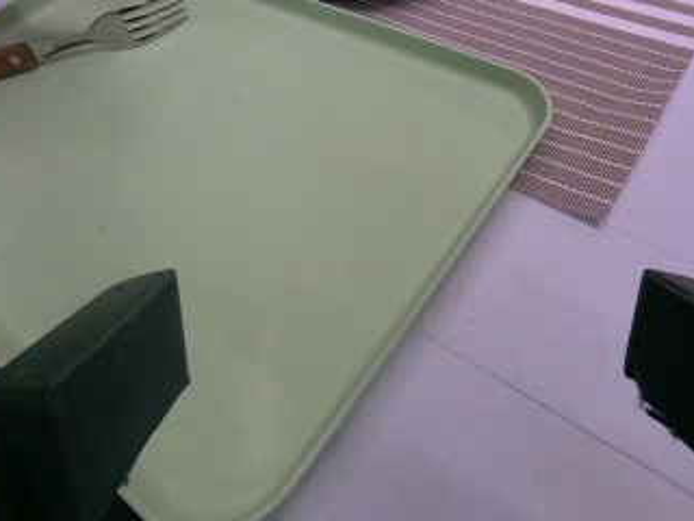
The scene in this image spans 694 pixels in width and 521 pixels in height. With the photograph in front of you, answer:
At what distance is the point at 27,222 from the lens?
249mm

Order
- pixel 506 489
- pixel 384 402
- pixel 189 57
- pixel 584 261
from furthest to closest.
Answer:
pixel 189 57 → pixel 584 261 → pixel 384 402 → pixel 506 489

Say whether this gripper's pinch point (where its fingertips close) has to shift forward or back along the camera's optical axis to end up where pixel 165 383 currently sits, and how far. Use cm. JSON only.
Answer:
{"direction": "back", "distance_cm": 2.8}

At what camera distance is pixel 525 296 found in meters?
0.200

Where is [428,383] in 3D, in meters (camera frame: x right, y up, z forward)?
(0.032, -0.048, 0.185)

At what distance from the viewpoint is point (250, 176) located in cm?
24.9

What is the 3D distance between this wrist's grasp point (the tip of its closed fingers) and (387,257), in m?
0.102

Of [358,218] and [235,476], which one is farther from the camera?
[358,218]

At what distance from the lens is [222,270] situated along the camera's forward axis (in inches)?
8.66

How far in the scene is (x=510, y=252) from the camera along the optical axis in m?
0.212

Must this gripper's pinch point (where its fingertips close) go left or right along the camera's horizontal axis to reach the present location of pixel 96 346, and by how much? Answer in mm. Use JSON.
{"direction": "left", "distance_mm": 47}

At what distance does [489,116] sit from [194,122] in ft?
0.549

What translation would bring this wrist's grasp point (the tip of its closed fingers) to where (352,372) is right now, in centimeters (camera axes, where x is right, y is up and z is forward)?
(-1.0, -3.8, 7.5)

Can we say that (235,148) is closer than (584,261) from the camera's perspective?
No

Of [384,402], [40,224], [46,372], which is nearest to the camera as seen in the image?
[46,372]

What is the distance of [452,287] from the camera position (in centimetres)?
20.6

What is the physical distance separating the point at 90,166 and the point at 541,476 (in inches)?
10.58

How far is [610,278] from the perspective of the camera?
0.200m

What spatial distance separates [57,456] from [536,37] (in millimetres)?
321

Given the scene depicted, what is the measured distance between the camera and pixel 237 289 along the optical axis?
0.700 ft

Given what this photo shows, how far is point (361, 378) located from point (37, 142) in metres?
0.241

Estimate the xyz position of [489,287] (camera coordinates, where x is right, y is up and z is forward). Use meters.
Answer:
(0.062, -0.012, 0.204)

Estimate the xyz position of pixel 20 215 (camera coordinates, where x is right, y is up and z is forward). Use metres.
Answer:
(-0.172, 0.023, 0.252)

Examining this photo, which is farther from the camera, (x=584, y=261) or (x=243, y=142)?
(x=243, y=142)

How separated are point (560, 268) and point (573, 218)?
2.9cm

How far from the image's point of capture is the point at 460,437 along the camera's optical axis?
173 mm

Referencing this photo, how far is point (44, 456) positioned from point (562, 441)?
16.5 centimetres
